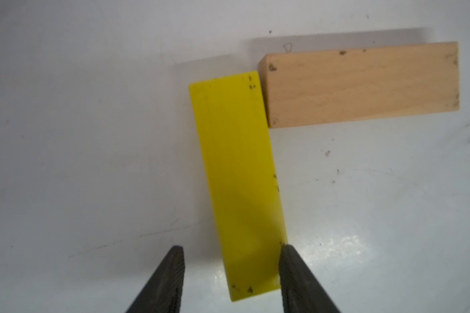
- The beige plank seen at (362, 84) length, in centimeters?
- ~9 cm
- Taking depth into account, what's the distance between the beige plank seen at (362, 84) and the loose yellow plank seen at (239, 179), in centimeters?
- ~6 cm
